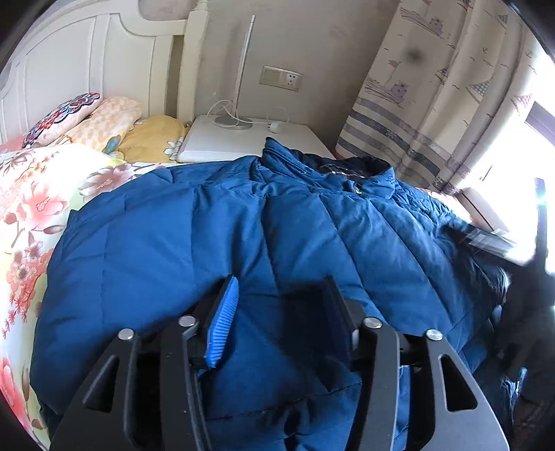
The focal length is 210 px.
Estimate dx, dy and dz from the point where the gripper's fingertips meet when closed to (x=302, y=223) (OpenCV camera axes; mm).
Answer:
(15, -39, 4)

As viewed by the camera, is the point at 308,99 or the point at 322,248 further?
the point at 308,99

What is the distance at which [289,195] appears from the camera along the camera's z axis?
0.508 feet

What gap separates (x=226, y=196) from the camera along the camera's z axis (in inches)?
5.24

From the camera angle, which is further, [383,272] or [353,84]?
[353,84]

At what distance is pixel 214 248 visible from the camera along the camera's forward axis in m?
0.106

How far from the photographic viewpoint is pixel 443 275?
0.425ft

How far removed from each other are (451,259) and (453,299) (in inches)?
1.86

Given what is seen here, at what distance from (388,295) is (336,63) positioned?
967mm

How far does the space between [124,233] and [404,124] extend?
78.2 centimetres

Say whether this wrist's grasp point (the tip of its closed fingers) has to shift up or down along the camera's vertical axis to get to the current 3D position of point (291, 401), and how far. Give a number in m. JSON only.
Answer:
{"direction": "down", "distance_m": 0.034}

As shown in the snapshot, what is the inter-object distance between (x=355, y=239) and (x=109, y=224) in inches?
5.90

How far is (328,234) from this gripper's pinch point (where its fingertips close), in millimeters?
45

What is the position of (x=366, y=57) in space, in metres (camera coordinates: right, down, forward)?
(0.389, -0.763, 0.661)

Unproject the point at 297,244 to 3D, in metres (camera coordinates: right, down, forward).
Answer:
(0.011, 0.008, 0.122)

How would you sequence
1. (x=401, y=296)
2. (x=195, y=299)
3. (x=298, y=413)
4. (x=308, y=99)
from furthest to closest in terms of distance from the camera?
(x=308, y=99) > (x=401, y=296) > (x=195, y=299) > (x=298, y=413)

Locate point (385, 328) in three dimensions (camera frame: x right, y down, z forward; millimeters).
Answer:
(39, 36, 66)

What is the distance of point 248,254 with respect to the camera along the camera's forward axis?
11.2cm

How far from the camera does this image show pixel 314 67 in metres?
0.702

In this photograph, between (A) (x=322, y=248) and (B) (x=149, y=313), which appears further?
(A) (x=322, y=248)

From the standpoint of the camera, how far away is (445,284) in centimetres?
12.4

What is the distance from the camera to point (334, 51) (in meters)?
0.647

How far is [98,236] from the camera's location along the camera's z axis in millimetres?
85

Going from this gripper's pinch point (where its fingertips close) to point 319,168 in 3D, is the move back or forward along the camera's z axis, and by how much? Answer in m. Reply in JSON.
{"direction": "forward", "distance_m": 0.128}

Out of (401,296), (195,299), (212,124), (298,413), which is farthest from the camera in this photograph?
(212,124)

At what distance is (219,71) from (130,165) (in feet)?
2.303

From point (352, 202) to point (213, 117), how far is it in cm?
78.9
